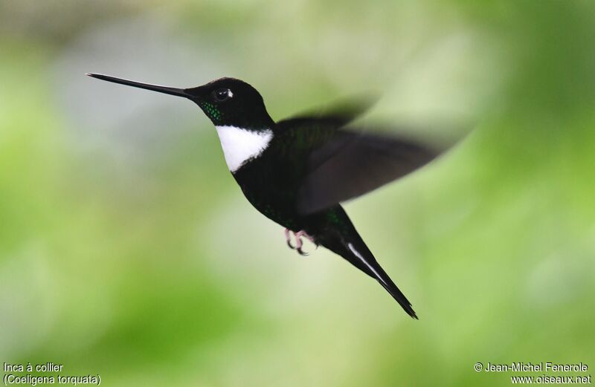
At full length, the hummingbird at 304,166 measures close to 12.8 cm.
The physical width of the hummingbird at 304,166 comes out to 4.3 cm.
